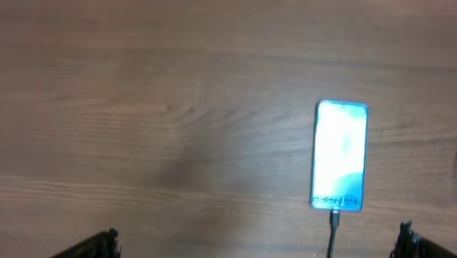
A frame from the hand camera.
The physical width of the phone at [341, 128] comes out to three inches.
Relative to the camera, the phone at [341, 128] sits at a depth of sixteen inches.
